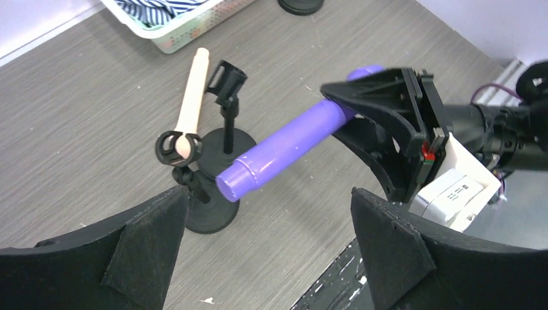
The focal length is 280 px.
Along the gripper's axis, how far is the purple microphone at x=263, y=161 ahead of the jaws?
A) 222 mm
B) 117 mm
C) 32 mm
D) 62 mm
D
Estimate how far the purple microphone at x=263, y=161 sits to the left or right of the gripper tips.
left: 6 mm
